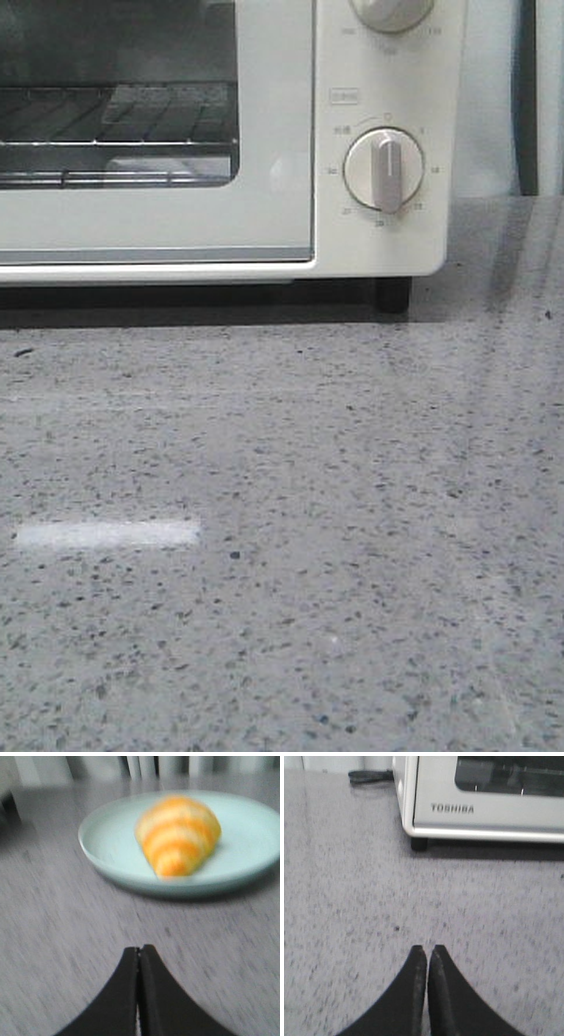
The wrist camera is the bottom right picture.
Estimate the sideways and vertical offset of the oven at (x=505, y=808) from the gripper's line of sight.
A. 7 cm to the left; 4 cm down B. 7 cm to the left; 4 cm up C. 7 cm to the right; 4 cm down D. 7 cm to the right; 4 cm up
Answer: D
How far does the arm still need to advance before the fingertips are even with the oven at (x=505, y=808)?
A. 18 cm B. 27 cm
Answer: A
